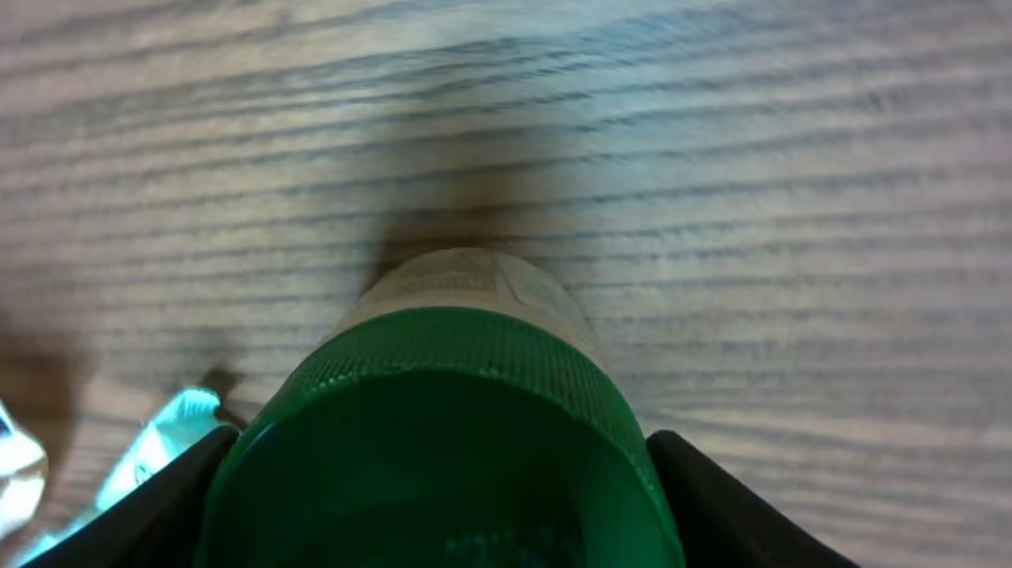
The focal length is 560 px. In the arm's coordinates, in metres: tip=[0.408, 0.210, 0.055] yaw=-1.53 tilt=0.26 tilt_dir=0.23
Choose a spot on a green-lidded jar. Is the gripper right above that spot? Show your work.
Green-lidded jar: at (439, 449)
Going straight down, the gripper lands at: (458, 460)
Gap right in the picture ~ -0.001 m
Gap up in the picture ~ 0.016 m
Picture right, in the arm's axes = (cos(yaw), sin(yaw)) = (cos(-1.53), sin(-1.53)) = (0.041, -0.999)
Picture up, in the arm's axes = (-sin(yaw), cos(yaw)) = (0.999, 0.041)
Move = gap right * picture right + gap up * picture up = -0.001 * (0.041, -0.999) + 0.016 * (0.999, 0.041) = (0.016, 0.002) m
Goal = tip + move = (0.408, 0.210) + (0.016, 0.002) = (0.424, 0.212) m
Length of the move = sqrt(0.016**2 + 0.002**2) = 0.016 m
Lined up (within 0.02 m)? 0.016 < 0.02, so yes
